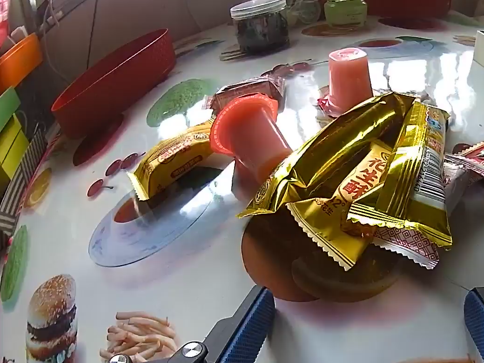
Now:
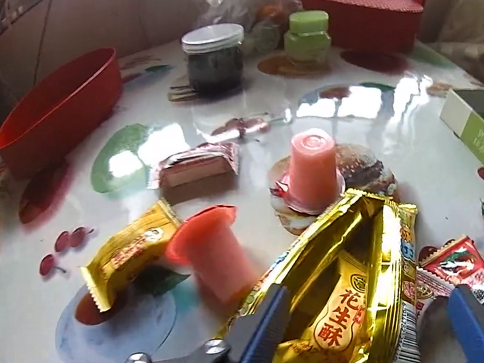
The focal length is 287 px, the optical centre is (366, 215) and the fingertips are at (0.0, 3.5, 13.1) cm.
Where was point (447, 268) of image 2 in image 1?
[481, 156]
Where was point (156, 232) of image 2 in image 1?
[203, 135]
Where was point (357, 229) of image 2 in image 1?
[389, 122]
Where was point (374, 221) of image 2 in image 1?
[405, 116]
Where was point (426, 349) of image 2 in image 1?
[459, 230]
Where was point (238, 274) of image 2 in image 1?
[273, 147]
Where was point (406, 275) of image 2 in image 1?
[431, 135]
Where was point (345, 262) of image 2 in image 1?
[376, 145]
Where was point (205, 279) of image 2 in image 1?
[242, 160]
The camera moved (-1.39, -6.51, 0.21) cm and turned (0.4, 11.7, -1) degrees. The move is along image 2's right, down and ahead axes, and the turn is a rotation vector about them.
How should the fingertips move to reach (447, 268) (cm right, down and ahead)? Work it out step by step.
Same point in image 1: (481, 156)
Lens distortion: small
With the camera's turn undone = (481, 156) rotated by (-0.4, -11.7, 1) degrees = (418, 163)
Shift in y = 163 - 268 = -105 px
Pixels from centre = 163 - 215 = -52 px
Depth = (focal length · move down - pixels from centre · move ahead) / shift = (287 · (-6.51) - (-52) · 0.21) / (-105) = (-1868.37 - (-10.92)) / (-105) = -1857.45 / (-105) = 17.7 cm
Right of the camera ≈ 5.2 cm
Down from the camera ≈ 3.4 cm
From the fingertips = (right, down, depth) - fingertips = (5.2, 3.4, 17.7) - (0.0, 3.5, 13.1) = (5.2, -0.1, 4.6) cm
Between the fingers? no
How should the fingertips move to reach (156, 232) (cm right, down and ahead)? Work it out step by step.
Same point in image 1: (203, 135)
Lens distortion: too large to triangulate
Estimated depth ≈ 13.8 cm
Right of the camera ≈ -12.6 cm
Down from the camera ≈ 1.0 cm
From the fingertips = (right, down, depth) - fingertips = (-12.6, 1.0, 13.8) - (0.0, 3.5, 13.1) = (-12.6, -2.5, 0.7) cm
Between the fingers? no
